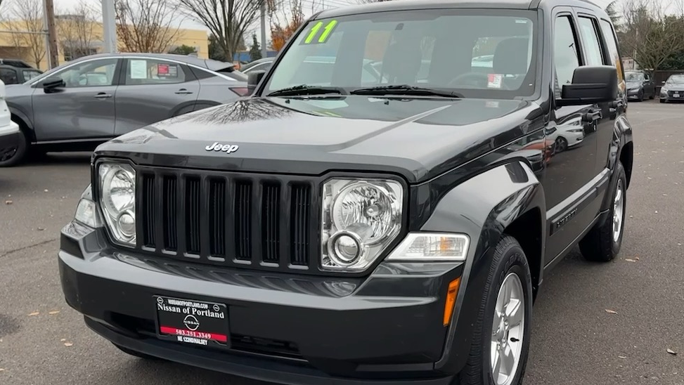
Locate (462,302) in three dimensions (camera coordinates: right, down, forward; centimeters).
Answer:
(43, 39, 253)

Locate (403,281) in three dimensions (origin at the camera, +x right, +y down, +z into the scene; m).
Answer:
(0.21, 0.30, 2.46)

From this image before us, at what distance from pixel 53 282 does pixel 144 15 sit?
21.5 metres

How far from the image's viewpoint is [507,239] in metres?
2.93

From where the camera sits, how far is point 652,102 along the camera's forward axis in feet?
111

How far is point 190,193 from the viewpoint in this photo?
282cm

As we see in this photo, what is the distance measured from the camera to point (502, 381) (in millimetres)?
3056

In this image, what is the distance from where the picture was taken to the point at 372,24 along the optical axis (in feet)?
14.2

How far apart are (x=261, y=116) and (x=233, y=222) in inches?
31.1

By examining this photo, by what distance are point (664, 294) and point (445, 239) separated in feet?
9.73

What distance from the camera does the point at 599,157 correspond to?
4.74m

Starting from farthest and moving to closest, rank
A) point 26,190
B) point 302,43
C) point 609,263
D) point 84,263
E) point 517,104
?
point 26,190
point 609,263
point 302,43
point 517,104
point 84,263

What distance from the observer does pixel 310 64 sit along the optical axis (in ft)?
14.4

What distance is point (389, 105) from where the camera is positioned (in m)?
3.52

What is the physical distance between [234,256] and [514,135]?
1365 millimetres

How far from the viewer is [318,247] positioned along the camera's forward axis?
2582 mm

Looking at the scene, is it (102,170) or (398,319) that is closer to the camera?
(398,319)

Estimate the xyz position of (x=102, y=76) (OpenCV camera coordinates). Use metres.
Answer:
(-3.30, -1.59, 10.22)

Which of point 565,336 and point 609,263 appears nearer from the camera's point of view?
point 565,336

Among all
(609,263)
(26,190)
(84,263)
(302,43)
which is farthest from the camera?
(26,190)

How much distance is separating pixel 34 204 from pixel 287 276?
19.5 ft

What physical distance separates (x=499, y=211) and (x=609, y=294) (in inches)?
97.1

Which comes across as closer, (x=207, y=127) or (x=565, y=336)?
(x=207, y=127)
